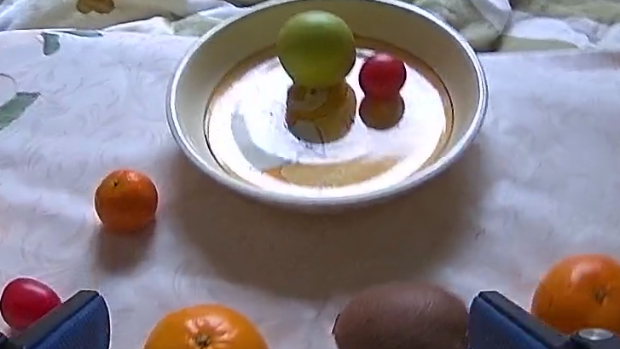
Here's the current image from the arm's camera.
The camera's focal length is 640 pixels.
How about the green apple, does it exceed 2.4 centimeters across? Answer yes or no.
Yes.
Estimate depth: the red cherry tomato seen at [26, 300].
30.5 centimeters.
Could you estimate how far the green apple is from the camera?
39.3 centimeters.
